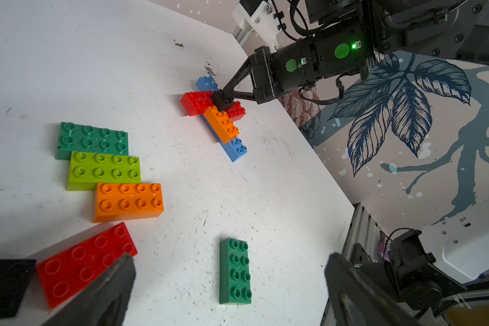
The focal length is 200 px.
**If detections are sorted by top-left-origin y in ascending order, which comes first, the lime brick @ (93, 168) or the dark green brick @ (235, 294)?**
The lime brick

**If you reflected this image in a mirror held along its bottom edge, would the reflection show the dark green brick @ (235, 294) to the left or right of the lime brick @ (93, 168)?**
Right

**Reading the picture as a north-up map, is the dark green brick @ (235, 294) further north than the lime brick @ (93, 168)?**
No

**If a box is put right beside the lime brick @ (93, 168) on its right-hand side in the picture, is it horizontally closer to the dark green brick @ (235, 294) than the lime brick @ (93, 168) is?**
Yes

